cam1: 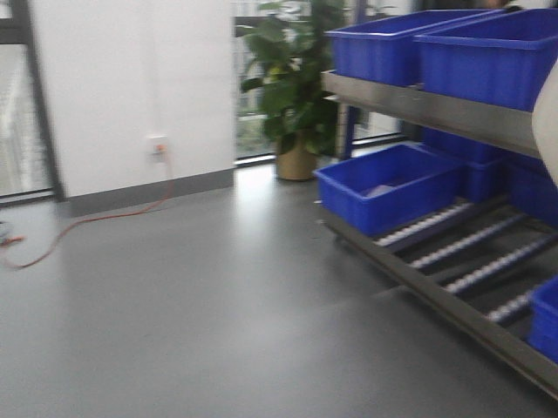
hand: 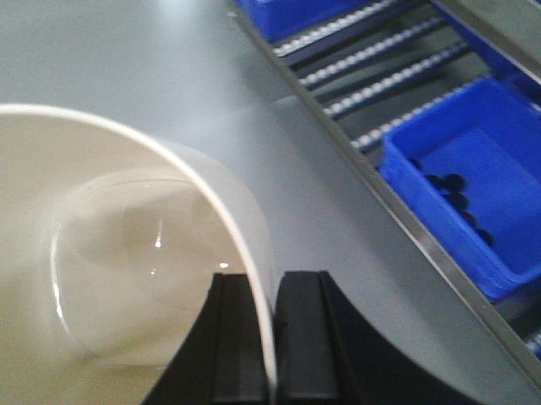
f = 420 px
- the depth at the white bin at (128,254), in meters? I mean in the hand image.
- 0.203 meters
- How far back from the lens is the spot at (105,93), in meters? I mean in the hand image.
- 1.574 meters
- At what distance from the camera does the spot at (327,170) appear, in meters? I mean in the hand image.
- 1.336 meters
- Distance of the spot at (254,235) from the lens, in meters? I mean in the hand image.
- 0.114 meters
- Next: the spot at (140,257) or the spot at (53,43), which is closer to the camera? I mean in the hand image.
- the spot at (140,257)
